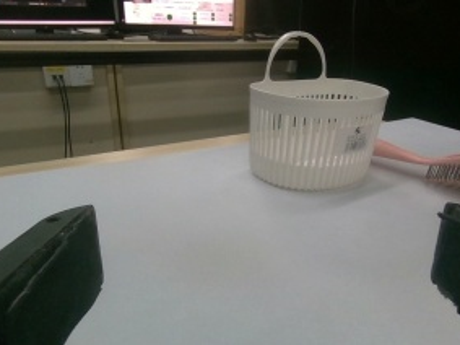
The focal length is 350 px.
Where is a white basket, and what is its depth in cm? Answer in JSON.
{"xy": [316, 117], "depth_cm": 34.0}
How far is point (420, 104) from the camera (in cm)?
116.2
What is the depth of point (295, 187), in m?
0.381
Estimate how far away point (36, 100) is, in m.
1.286
